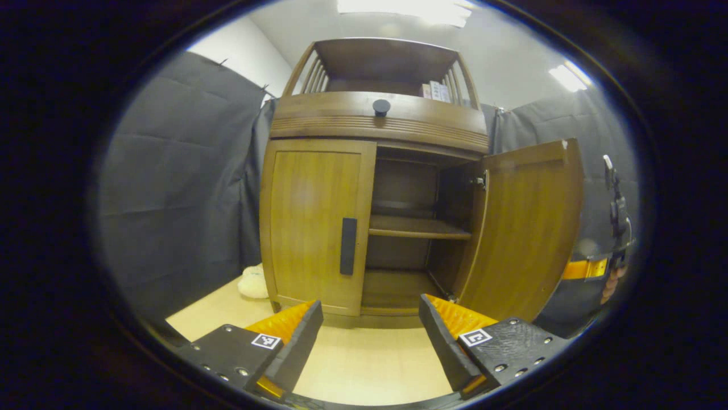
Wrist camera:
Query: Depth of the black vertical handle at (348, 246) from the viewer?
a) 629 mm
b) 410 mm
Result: b
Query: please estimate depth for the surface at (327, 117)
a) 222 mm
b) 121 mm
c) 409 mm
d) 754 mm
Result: c
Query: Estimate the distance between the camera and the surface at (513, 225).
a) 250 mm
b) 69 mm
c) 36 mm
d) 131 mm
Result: a
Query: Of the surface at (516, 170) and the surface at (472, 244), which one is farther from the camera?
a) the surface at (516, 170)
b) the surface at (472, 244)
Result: b
